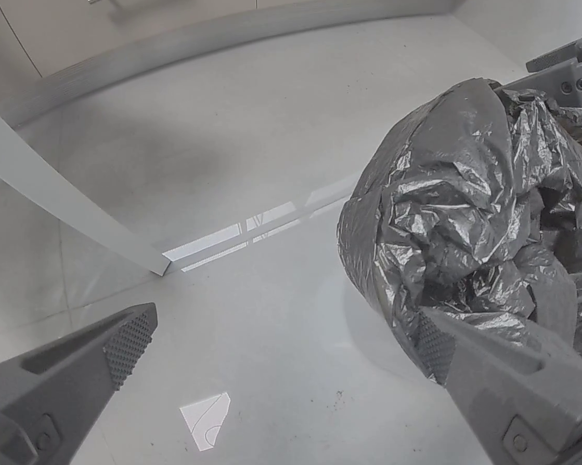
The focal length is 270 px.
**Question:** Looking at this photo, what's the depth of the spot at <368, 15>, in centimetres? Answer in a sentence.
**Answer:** The camera is separated from the spot at <368, 15> by 61.5 cm.

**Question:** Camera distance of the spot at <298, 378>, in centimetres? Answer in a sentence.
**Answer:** From where the picture was taken, the spot at <298, 378> is about 32.2 cm away.

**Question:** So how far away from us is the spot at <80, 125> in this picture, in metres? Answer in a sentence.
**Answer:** The camera is separated from the spot at <80, 125> by 0.433 m.

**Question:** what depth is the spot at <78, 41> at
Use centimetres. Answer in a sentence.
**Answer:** From the viewpoint of this photo, the spot at <78, 41> is 31.5 cm away.

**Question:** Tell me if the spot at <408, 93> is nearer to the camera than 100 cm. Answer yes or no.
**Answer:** yes

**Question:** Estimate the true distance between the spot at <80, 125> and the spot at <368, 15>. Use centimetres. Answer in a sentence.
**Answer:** The real-world distance between the spot at <80, 125> and the spot at <368, 15> is approximately 82.0 cm.

